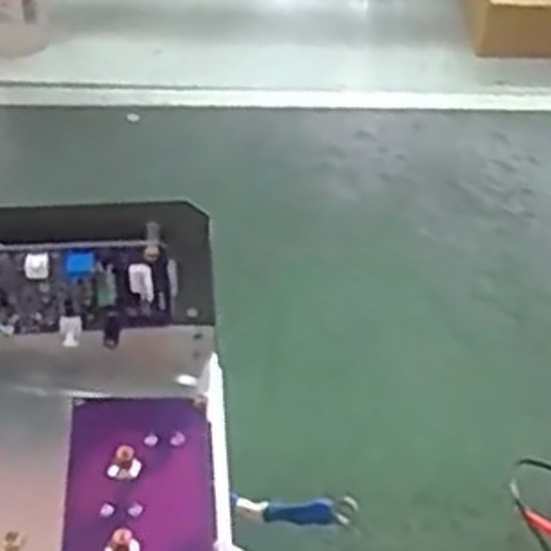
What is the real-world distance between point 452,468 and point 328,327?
0.12m

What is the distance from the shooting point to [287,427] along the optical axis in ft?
1.86

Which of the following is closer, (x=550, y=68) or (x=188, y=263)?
(x=188, y=263)

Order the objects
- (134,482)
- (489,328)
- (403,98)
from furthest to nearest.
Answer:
1. (403,98)
2. (489,328)
3. (134,482)

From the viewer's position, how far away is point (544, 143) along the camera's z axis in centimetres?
75.0

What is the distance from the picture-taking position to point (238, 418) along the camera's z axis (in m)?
0.57

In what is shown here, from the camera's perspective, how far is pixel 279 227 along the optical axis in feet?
2.28

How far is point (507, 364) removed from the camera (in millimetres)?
607

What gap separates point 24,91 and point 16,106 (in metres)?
0.02

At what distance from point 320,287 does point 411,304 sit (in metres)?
0.06

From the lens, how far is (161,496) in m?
0.41

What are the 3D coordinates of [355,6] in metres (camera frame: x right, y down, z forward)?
(0.069, -0.233, 0.919)

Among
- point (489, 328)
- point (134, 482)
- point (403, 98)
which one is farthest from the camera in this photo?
point (403, 98)

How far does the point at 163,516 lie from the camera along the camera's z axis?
1.337 feet

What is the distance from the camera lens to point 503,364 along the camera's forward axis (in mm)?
607

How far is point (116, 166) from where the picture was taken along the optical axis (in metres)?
0.74

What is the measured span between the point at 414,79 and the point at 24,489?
0.51 m

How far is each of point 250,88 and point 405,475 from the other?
35.7 centimetres

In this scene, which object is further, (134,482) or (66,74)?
(66,74)

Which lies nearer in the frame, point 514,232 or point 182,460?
point 182,460

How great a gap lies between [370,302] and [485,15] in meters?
0.29

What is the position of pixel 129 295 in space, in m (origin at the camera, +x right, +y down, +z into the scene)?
(-0.057, 0.007, 0.427)

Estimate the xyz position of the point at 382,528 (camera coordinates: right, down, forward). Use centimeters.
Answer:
(5.2, 12.2, 53.8)
